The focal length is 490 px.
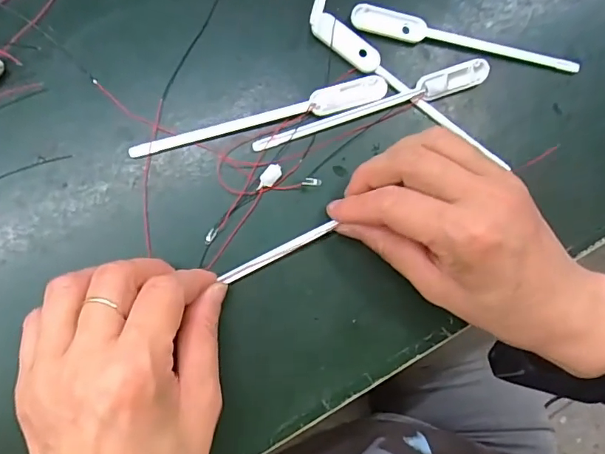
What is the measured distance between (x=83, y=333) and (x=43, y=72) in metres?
0.150

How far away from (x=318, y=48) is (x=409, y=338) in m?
0.176

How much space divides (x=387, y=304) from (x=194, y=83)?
0.543ft

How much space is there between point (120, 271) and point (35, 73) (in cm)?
12.7

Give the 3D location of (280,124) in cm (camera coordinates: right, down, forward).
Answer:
(-1.2, -5.8, 27.8)

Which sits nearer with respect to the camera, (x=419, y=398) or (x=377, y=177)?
(x=377, y=177)

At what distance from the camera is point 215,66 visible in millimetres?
279

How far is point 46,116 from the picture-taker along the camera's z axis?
267 millimetres

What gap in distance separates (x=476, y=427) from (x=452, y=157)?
28.9cm

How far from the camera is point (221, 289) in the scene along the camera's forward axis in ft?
0.841

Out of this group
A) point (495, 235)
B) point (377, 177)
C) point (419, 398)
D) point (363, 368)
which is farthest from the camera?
point (419, 398)

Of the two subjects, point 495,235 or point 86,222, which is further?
point 86,222

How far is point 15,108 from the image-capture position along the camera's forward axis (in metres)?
0.265

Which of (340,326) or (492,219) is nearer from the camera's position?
(492,219)

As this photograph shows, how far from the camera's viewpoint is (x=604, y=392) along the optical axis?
0.254 m

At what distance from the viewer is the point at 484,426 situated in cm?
42.0

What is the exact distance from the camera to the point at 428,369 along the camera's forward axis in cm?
43.8

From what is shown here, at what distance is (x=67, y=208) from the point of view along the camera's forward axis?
0.264m

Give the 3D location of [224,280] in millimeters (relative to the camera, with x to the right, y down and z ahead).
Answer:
(-42, 29, 263)

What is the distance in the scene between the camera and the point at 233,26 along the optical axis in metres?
0.283

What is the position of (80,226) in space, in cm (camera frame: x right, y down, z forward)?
(-11.7, 0.0, 26.4)

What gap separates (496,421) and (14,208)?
399 mm

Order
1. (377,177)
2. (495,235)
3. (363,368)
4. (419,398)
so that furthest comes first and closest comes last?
(419,398) → (363,368) → (377,177) → (495,235)
